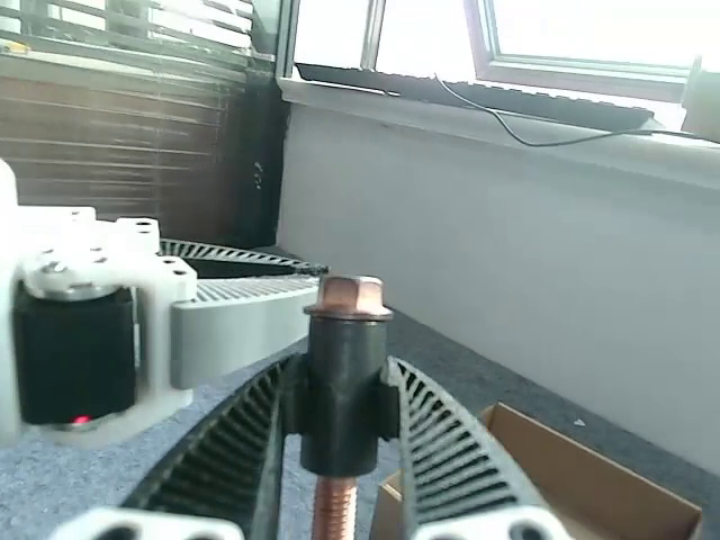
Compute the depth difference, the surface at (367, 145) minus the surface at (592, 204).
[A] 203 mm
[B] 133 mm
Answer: A
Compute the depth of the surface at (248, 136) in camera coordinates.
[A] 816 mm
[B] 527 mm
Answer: A
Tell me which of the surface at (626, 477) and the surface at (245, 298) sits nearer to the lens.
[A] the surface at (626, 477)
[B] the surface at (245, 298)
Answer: B
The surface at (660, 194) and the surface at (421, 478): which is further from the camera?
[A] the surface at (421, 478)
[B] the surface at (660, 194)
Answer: B
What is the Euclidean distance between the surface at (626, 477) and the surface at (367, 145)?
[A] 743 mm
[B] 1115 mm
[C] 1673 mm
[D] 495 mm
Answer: D
